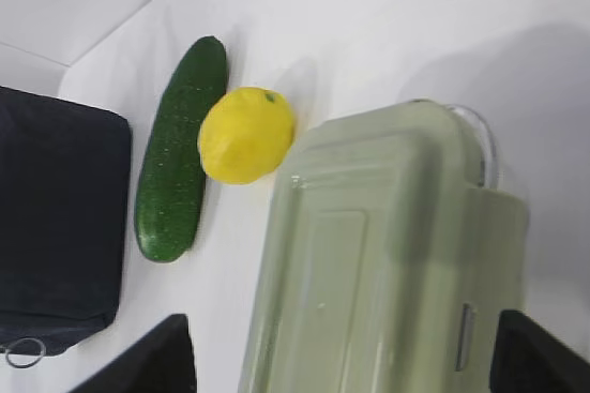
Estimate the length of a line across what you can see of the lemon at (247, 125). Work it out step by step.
True span ≈ 5.5 cm
Opposite edges: (247, 87), (247, 183)
Apparent span = 183 − 87 = 96 px
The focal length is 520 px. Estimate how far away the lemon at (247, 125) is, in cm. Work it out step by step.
Depth = focal length × true span / apparent span = 520 × 5.5 / 96 = 29.8 cm
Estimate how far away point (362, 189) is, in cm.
16.8
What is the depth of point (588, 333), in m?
0.17
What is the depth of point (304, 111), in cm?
31.2
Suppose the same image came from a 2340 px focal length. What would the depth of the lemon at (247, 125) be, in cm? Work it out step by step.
Depth = focal length × true span / apparent span = 2340 × 5.5 / 96 = 134.1 cm
